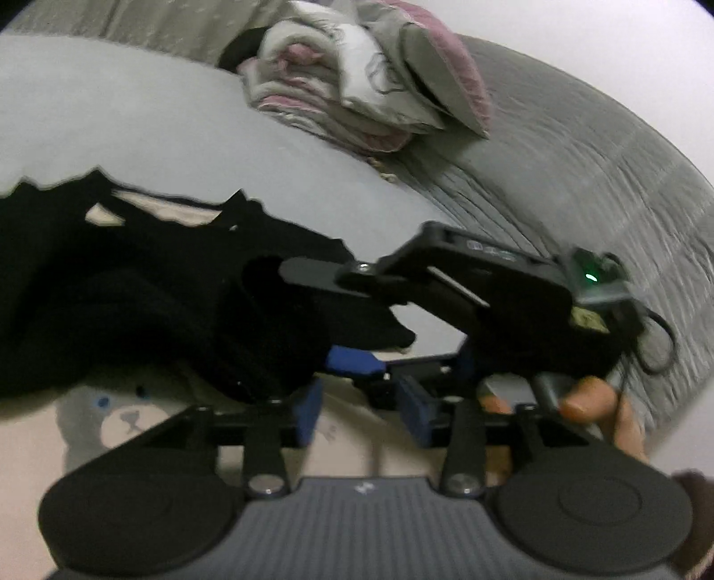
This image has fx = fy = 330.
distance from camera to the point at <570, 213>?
about 26.1 inches
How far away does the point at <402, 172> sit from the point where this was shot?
about 37.1 inches
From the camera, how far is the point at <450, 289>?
about 5.5 inches
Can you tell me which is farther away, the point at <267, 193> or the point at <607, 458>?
the point at <267, 193>
